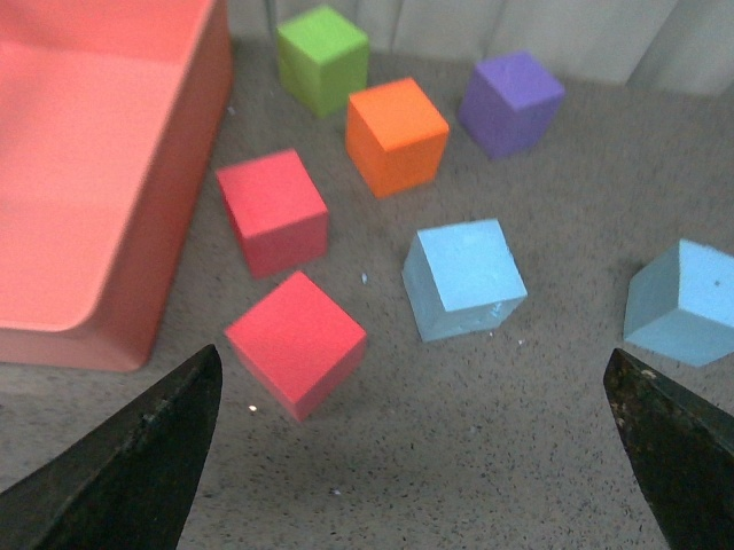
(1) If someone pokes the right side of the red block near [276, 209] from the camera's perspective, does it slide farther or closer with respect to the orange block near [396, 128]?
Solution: farther
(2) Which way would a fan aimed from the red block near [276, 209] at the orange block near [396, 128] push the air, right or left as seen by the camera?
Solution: right
